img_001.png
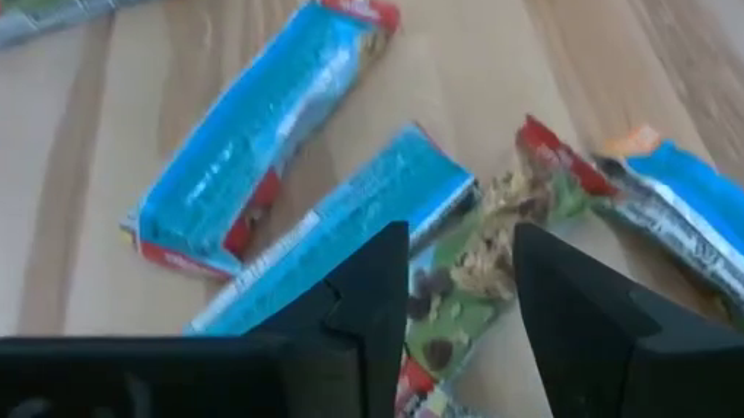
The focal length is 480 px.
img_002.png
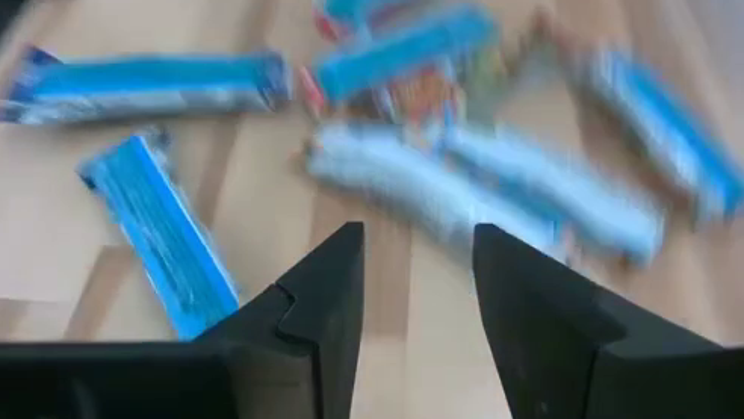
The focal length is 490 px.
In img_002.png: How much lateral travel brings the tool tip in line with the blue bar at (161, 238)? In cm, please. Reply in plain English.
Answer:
Compared with the fingertips, the blue bar at (161, 238) sits off to the side by 9.5 cm left.
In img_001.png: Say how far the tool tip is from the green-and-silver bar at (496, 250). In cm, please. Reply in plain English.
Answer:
The distance from the fingertips to the green-and-silver bar at (496, 250) is 3.0 cm.
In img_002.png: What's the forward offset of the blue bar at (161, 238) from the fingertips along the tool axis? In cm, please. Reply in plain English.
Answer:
The approach depth from the fingertips to the blue bar at (161, 238) is about 7.4 cm.
